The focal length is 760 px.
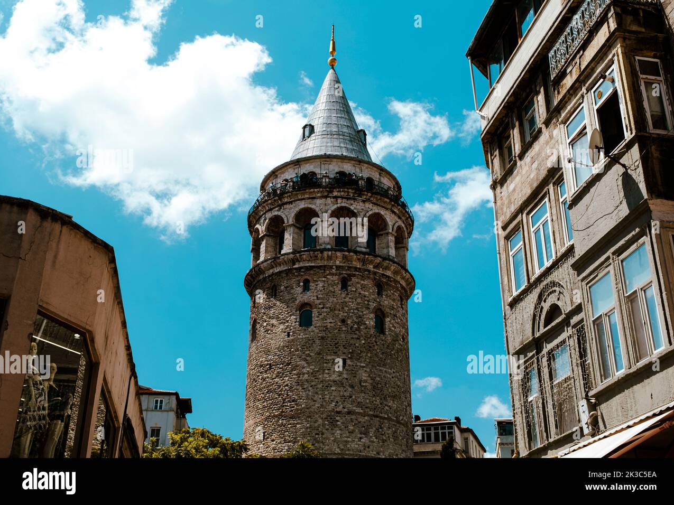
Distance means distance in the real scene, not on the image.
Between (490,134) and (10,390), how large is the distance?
12377 mm

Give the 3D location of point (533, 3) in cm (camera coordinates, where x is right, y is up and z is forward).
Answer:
(422, 535, 1627)

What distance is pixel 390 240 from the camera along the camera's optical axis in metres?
44.8

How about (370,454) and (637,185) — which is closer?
(637,185)

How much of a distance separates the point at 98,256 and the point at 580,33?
8.93 m

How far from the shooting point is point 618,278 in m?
11.0

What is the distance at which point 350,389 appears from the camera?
3890 cm

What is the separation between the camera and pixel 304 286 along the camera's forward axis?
1640 inches

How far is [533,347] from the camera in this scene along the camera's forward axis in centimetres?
1439

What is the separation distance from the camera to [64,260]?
10.2m

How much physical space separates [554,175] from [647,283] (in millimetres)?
4342

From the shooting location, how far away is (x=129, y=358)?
48.7 ft

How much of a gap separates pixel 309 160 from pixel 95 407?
35516mm

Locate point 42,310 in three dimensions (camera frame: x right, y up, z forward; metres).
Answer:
(-3.76, -0.75, 9.71)

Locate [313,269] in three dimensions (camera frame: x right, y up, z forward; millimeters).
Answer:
(-1312, -919, 41879)

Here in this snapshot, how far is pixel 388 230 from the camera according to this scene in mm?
44959

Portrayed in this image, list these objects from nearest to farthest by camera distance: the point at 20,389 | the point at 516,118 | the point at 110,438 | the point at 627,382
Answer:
the point at 20,389 < the point at 627,382 < the point at 110,438 < the point at 516,118

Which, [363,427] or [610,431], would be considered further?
[363,427]

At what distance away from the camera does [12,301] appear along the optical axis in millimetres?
9263

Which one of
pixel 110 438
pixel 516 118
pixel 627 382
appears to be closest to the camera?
pixel 627 382

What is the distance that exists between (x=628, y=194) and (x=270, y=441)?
3044 cm

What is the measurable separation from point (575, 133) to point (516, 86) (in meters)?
3.34

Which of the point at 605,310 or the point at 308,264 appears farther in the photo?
the point at 308,264
